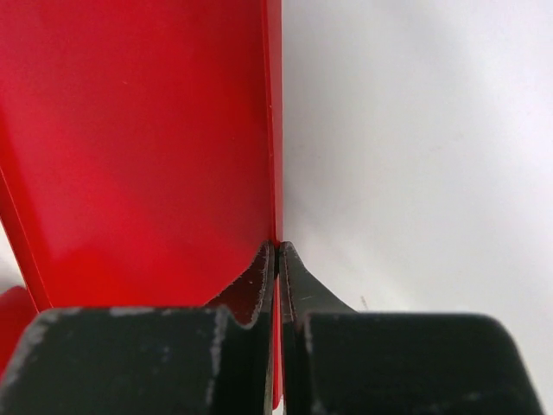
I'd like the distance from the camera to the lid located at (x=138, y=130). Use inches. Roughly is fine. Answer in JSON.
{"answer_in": 6}
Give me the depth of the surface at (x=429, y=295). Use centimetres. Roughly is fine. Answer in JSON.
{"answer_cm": 20}
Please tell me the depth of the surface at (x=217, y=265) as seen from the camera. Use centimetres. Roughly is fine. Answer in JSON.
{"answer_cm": 18}
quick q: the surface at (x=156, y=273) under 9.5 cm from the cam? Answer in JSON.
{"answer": false}
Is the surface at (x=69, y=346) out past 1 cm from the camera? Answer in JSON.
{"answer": true}
